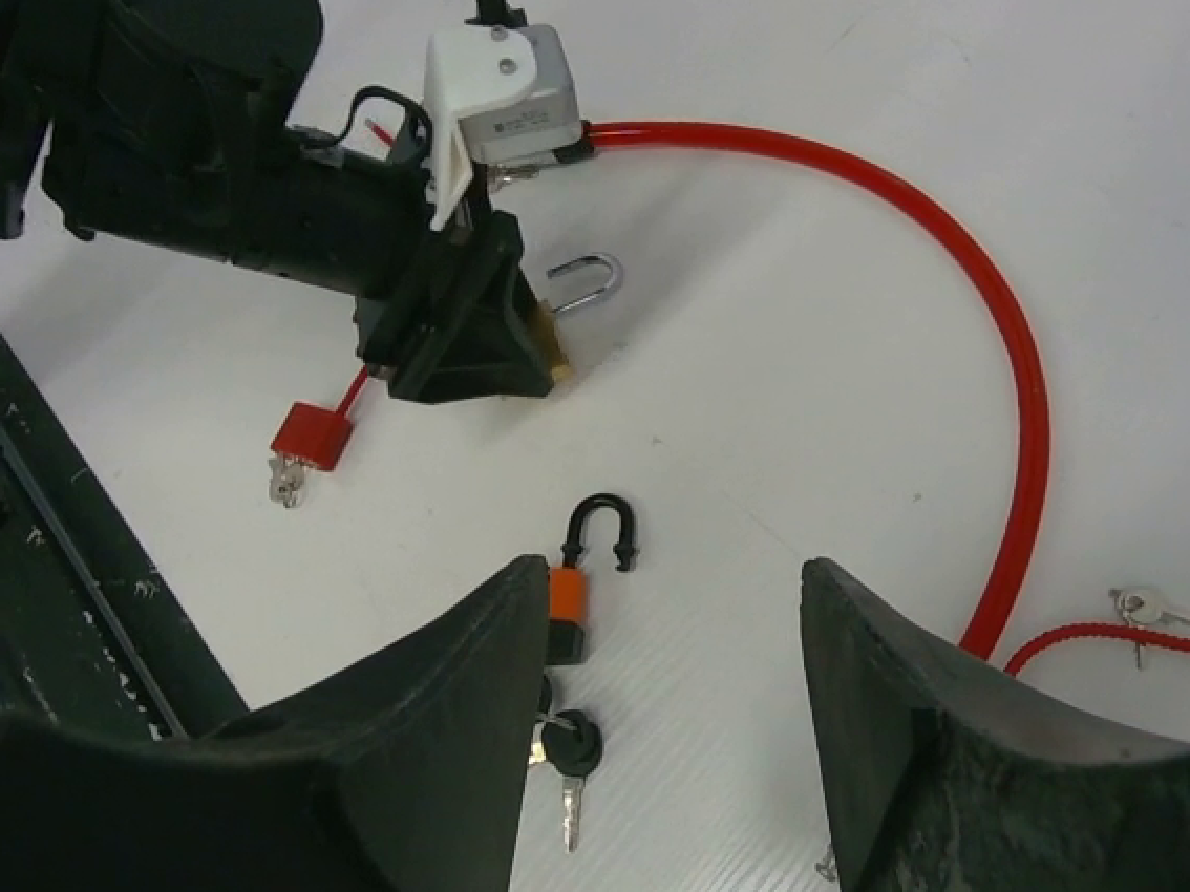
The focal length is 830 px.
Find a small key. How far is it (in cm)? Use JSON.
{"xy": [574, 739], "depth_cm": 35.0}
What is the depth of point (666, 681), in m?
0.365
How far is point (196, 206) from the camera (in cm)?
27.8
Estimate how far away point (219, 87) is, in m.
0.231
